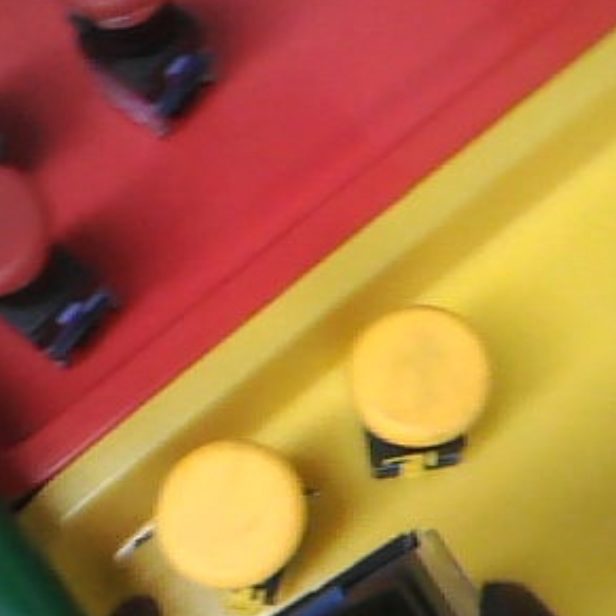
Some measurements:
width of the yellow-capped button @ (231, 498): 3.8 cm
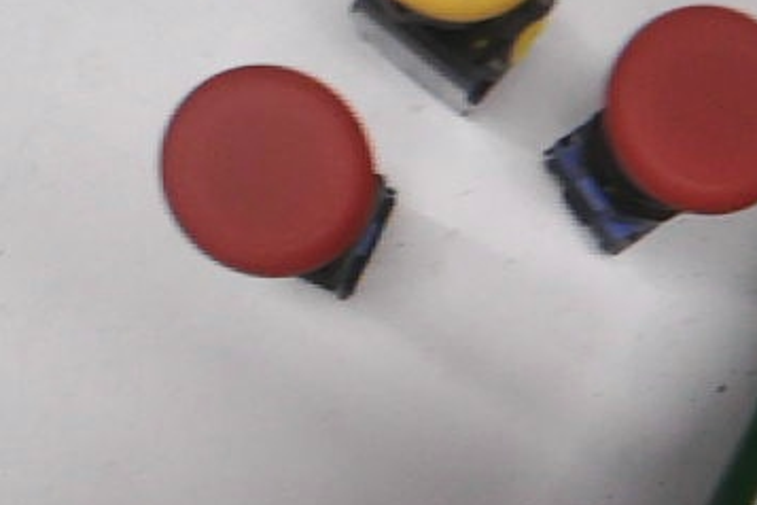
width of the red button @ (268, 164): 3.7 cm
